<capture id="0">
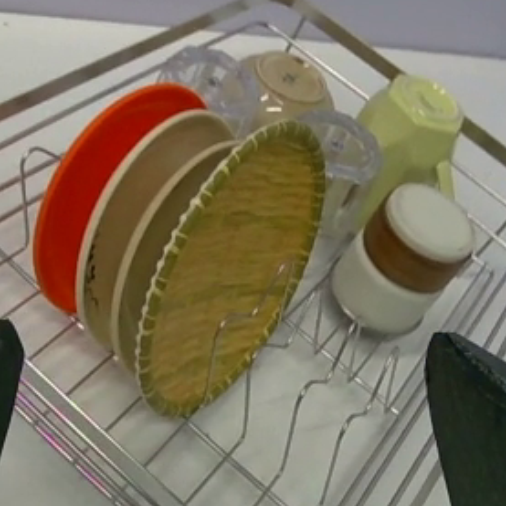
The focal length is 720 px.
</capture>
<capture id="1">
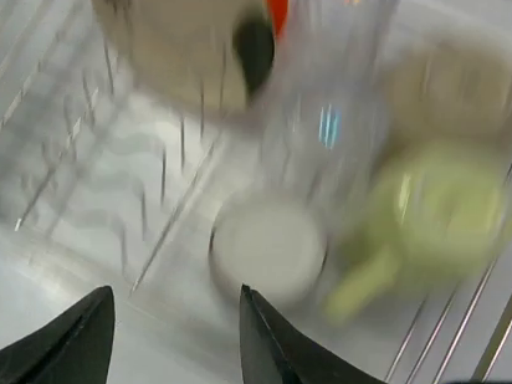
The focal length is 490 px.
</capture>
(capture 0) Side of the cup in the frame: right.
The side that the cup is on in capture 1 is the right.
